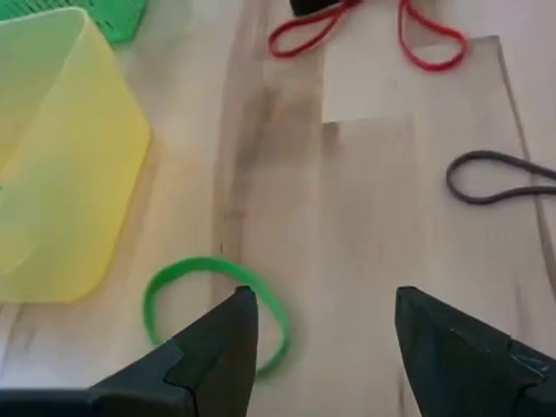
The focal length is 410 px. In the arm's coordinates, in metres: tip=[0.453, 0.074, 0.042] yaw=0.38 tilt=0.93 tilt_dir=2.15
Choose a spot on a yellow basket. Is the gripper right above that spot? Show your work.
Yellow basket: pixel (13, 84)
Spot straight below the gripper: (353, 350)
Error right in the picture ≈ -0.172 m
Error up in the picture ≈ 0.148 m
Picture right, in the arm's axes = (cos(yaw), sin(yaw)) = (cos(0.38), sin(0.38)) = (0.929, 0.371)
Picture up, in the arm's axes = (-sin(yaw), cos(yaw)) = (-0.371, 0.929)
Move = error right × picture right + error up × picture up = -0.172 × (0.929, 0.371) + 0.148 × (-0.371, 0.929) = (-0.215, 0.074) m
Goal = tip + move = (0.453, 0.074) + (-0.215, 0.074) = (0.238, 0.148) m
Distance to move = √((-0.215)² + 0.074²) = 0.227 m
Lined up (within 0.02 m)? 0.227 ≥ 0.02, so no
